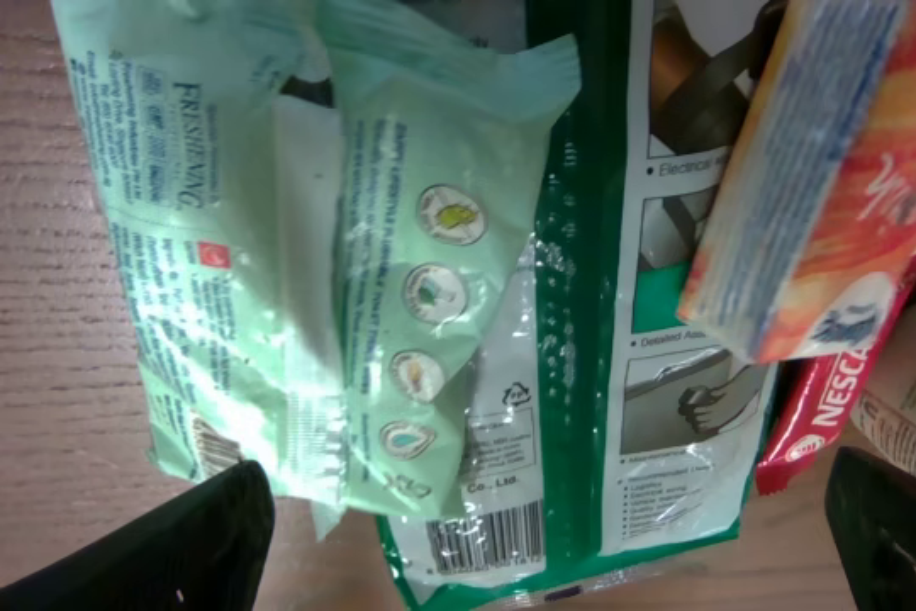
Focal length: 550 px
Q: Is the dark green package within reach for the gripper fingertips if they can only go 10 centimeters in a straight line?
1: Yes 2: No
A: 1
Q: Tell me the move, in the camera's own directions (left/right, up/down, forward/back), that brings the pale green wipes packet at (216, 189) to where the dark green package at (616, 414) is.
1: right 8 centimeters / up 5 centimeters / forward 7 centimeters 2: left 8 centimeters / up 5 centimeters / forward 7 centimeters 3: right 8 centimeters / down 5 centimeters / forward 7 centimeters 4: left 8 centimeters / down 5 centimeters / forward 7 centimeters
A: 3
